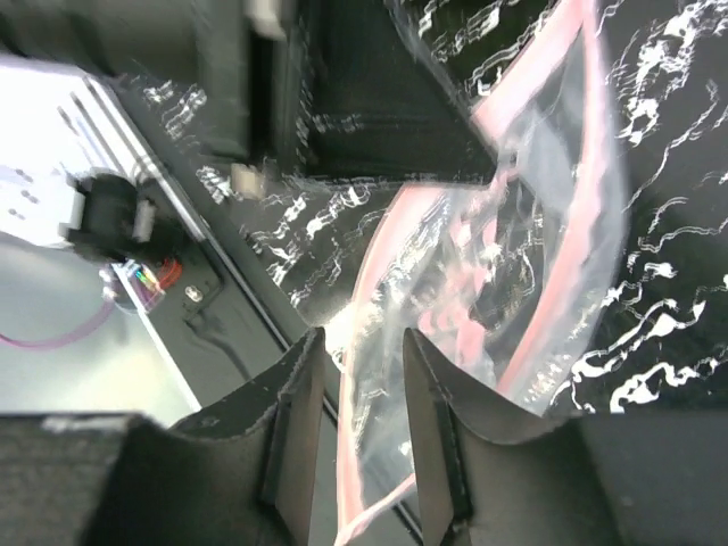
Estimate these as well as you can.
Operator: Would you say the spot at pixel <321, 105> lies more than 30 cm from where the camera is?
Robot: No.
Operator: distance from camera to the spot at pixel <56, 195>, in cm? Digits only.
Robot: 39.5
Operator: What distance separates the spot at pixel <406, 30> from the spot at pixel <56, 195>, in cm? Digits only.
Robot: 38.9
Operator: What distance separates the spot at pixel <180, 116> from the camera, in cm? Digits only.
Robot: 59.3
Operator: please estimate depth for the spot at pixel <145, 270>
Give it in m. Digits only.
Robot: 0.569
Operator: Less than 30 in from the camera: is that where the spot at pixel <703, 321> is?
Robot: Yes.
